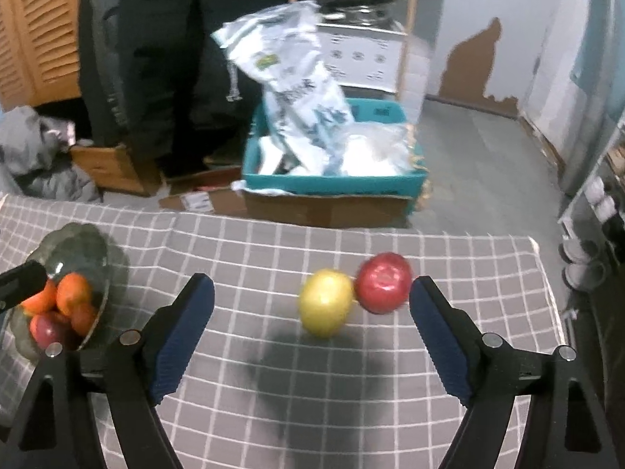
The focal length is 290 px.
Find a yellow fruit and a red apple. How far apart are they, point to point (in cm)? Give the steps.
Yellow fruit: at (325, 299), depth ≈ 29.9 cm
Red apple: at (383, 280), depth ≈ 31.5 cm
Offset in the image plane ≈ 6.8 cm
Depth offset = 31.5 - 29.9 = 1.6 cm
Total distance = sqrt(offset in the image plane^2 + depth offset^2) = sqrt(6.8^2 + 1.6^2) = 7.0 cm
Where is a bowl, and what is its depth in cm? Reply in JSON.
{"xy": [77, 248], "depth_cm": 37.0}
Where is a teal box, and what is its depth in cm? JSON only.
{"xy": [377, 110], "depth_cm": 70.0}
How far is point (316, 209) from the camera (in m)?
0.583
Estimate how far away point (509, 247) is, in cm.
37.6
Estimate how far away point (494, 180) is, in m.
1.065
